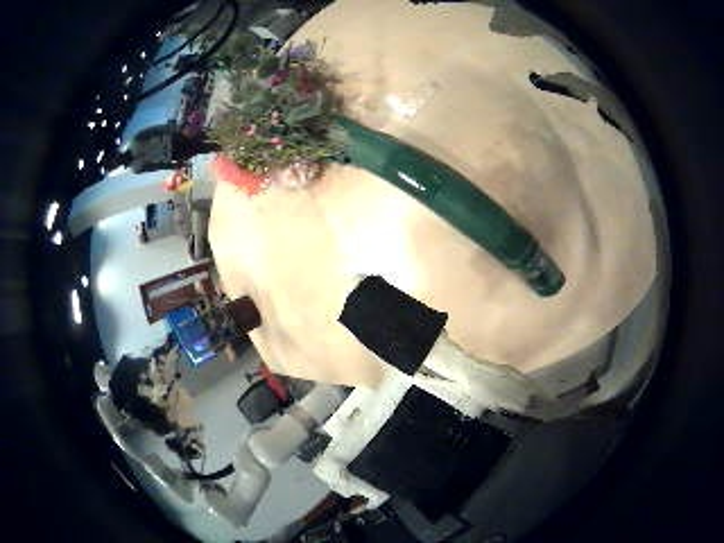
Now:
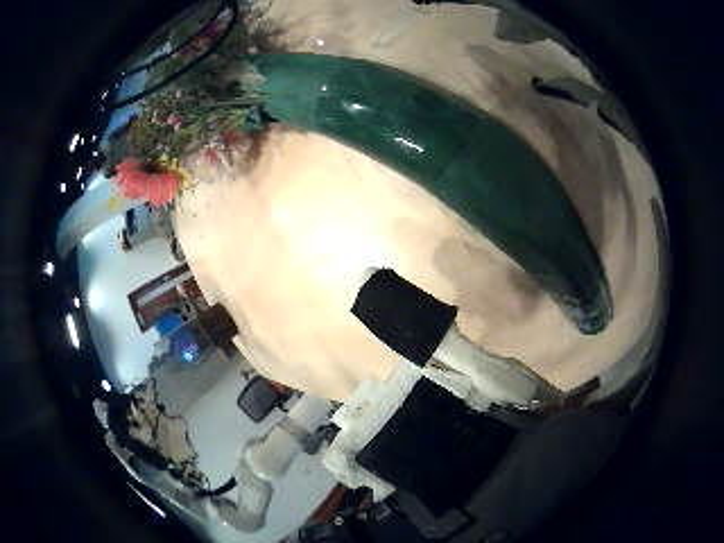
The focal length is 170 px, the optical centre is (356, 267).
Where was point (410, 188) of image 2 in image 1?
[420, 208]
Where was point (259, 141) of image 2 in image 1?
[323, 166]
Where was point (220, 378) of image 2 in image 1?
[221, 379]
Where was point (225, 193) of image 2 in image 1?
[281, 200]
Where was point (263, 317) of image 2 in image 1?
[296, 304]
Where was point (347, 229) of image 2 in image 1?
[381, 231]
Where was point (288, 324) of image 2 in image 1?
[320, 307]
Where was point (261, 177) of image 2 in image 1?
[320, 192]
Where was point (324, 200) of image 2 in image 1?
[368, 212]
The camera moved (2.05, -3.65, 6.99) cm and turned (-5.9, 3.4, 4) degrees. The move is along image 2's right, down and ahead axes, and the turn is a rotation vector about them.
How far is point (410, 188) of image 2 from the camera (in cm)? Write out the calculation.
Match in image 1: (420, 208)
Lens distortion: small
Corrected for the turn = (420, 208) rotated by (5.9, -3.4, -4) degrees = (406, 185)
Shift in x = 406 - 410 = -4 px, too small to triangulate
Estimated depth ≈ 8.8 cm
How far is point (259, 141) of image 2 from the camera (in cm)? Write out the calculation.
Match in image 1: (323, 166)
Lens distortion: too large to triangulate
Estimated depth ≈ 12.3 cm
